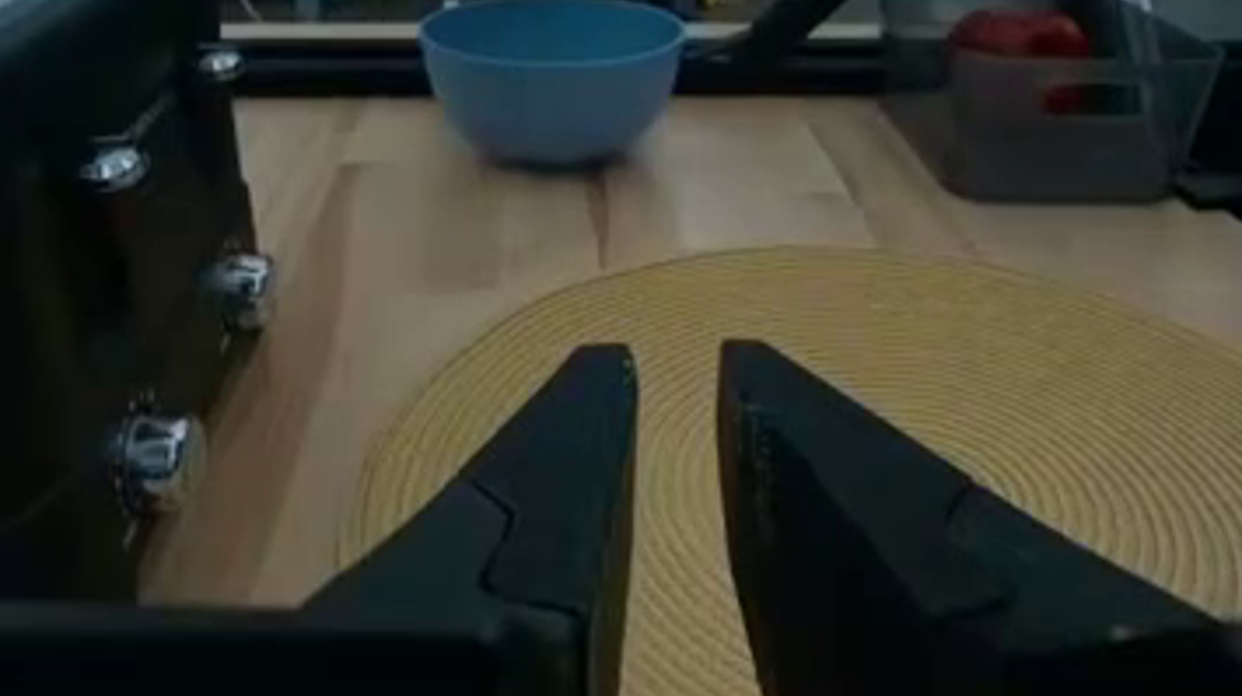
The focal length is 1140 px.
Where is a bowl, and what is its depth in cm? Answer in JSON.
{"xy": [540, 103], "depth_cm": 59.2}
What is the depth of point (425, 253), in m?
0.538
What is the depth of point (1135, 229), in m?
0.579
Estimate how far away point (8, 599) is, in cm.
26.9
